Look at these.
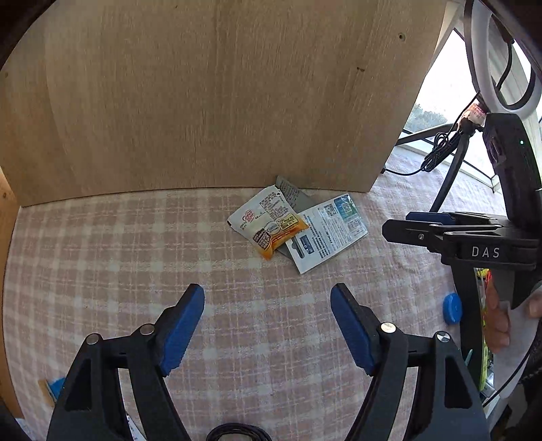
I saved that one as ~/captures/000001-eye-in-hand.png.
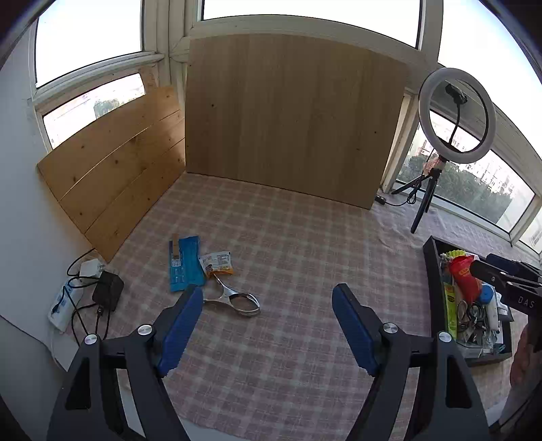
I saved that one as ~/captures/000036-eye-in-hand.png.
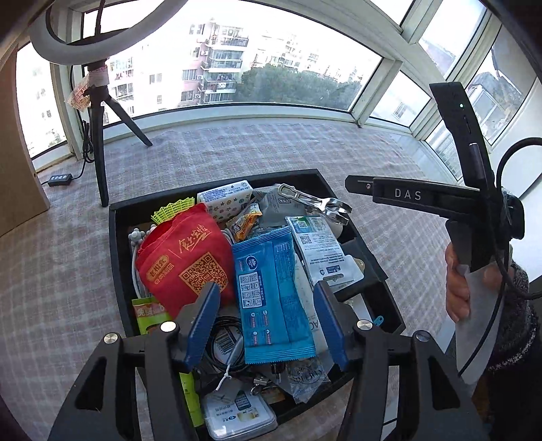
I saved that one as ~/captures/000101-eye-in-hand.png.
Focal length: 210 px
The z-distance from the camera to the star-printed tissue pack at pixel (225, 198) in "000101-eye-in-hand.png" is 0.264 m.
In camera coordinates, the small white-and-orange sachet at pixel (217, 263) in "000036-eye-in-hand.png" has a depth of 0.368 m.
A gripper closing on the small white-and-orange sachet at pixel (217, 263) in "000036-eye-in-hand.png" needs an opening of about 0.055 m.
